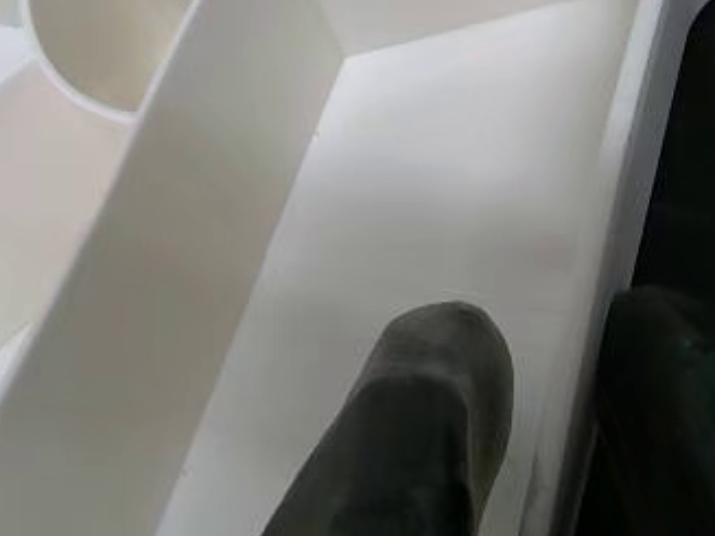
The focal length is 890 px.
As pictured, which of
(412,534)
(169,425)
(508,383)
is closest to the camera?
(412,534)

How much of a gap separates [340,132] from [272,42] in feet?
0.064

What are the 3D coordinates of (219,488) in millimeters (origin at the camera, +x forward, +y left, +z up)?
(129, 19, -31)

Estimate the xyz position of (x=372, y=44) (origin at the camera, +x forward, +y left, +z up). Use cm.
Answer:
(16.5, -0.3, 4.1)

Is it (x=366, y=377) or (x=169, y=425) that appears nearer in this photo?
(x=366, y=377)

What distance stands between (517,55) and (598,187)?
0.207 ft

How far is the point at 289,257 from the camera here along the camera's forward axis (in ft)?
0.488

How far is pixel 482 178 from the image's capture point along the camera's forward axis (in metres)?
0.141

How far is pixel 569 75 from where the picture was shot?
0.459 ft

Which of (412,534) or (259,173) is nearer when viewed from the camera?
(412,534)

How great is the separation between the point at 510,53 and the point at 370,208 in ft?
0.118

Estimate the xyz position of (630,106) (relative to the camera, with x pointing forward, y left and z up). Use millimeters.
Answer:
(92, -29, 17)

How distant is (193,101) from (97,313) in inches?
1.34

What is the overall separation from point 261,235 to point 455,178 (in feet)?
0.110

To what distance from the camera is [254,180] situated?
14.8cm

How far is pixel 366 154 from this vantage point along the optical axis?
0.154 meters

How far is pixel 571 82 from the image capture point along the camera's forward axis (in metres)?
0.139

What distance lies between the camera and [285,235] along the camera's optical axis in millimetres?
151

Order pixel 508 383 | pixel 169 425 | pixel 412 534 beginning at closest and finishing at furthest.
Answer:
pixel 412 534, pixel 508 383, pixel 169 425

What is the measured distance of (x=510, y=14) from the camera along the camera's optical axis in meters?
0.153

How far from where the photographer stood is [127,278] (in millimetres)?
129

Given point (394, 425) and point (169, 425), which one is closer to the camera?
point (394, 425)
